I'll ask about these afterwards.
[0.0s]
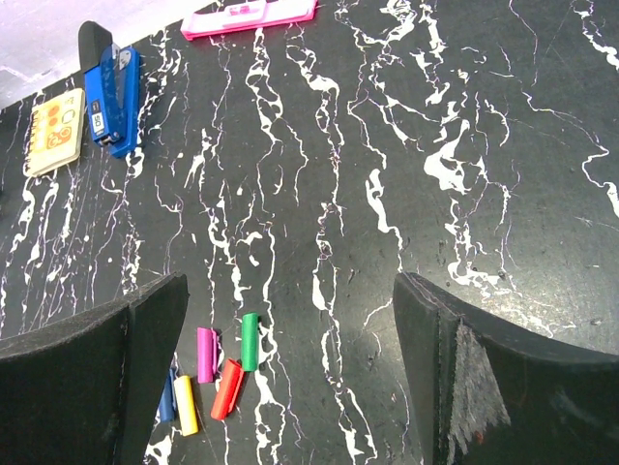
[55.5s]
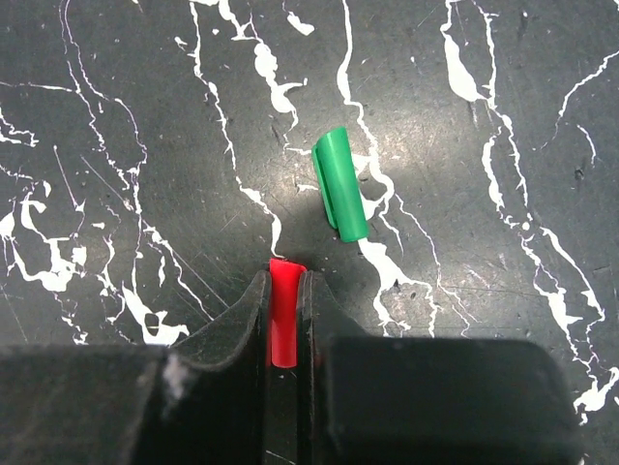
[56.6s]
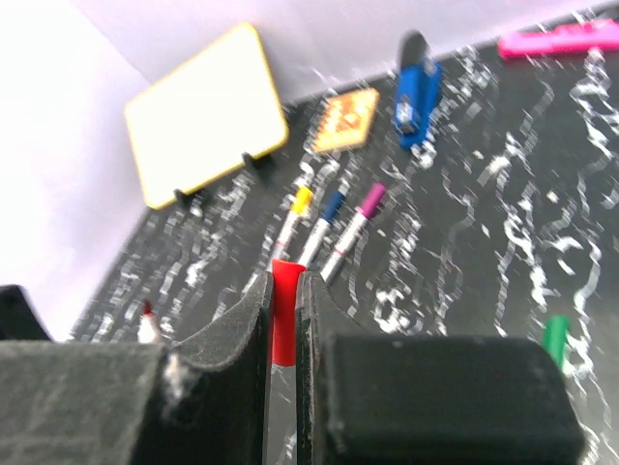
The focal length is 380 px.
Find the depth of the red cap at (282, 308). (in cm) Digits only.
14.4
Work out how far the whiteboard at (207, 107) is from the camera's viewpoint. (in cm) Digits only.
63.2
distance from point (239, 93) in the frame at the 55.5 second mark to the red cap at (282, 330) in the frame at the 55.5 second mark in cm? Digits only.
9.4
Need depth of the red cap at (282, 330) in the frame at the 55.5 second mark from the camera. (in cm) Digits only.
14.6
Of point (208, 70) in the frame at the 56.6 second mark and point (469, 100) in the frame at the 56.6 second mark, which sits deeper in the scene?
point (208, 70) in the frame at the 56.6 second mark
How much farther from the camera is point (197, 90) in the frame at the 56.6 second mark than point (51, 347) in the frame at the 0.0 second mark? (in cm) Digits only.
57.0
